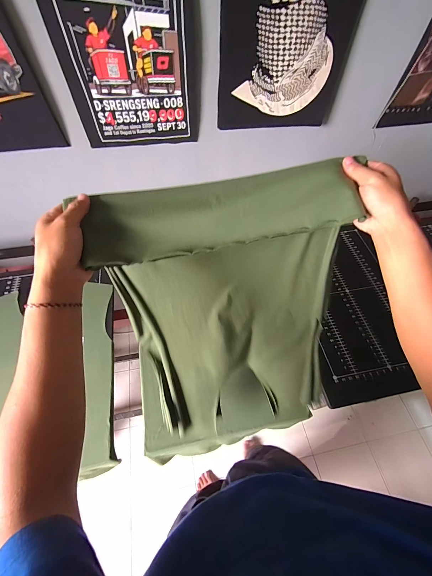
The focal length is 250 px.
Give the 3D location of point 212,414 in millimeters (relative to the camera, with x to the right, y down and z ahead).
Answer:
(-6, 271, 536)

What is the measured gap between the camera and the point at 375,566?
216mm

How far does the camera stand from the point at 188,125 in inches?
28.97

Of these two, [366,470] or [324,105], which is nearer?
[324,105]

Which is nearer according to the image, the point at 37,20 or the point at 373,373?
the point at 37,20

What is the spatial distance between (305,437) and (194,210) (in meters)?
1.511

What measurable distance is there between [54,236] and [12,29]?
1.916ft

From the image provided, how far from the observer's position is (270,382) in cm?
57.0

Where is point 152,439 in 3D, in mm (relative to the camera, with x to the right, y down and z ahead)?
(-149, 357, 594)

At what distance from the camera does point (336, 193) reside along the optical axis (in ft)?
1.181

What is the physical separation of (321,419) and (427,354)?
132.7 cm

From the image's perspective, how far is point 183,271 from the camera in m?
0.468

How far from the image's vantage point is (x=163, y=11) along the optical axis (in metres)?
0.532

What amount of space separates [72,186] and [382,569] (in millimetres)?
1032

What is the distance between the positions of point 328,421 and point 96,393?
4.418 feet

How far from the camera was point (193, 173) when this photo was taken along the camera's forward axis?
2.818 ft

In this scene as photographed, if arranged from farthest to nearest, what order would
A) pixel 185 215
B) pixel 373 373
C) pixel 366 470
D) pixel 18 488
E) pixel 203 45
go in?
1. pixel 366 470
2. pixel 373 373
3. pixel 203 45
4. pixel 185 215
5. pixel 18 488

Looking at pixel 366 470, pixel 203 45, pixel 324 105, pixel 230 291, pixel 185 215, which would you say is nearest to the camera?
pixel 185 215

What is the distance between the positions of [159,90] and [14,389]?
2.386ft

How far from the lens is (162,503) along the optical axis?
1251mm

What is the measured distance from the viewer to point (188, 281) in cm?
48.3

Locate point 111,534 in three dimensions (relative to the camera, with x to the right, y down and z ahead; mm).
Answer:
(-485, 1146, 1168)
